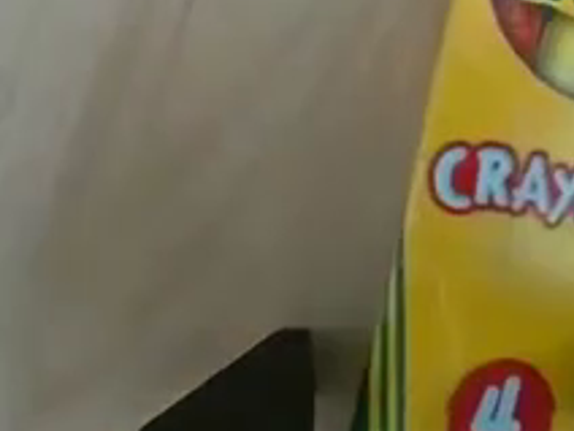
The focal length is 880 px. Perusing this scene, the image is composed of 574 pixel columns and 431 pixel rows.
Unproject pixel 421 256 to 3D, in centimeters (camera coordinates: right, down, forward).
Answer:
(1.5, 0.5, 9.9)

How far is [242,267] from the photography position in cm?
11.2

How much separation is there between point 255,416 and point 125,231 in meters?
0.037

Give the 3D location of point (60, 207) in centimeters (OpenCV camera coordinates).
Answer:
(-2.7, -0.1, 10.7)

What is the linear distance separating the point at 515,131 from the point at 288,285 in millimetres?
36

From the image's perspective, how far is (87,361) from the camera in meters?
0.110

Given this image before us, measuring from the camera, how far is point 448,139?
97mm

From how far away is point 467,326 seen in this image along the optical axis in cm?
9.9

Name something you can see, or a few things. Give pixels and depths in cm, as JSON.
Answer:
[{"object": "yellow crayon box", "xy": [534, 261], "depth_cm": 9.9}]

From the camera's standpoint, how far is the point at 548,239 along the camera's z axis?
0.323 ft

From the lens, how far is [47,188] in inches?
4.21

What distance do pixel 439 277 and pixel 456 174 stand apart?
0.012m

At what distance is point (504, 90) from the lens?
96 millimetres

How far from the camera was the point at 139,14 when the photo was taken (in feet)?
0.349
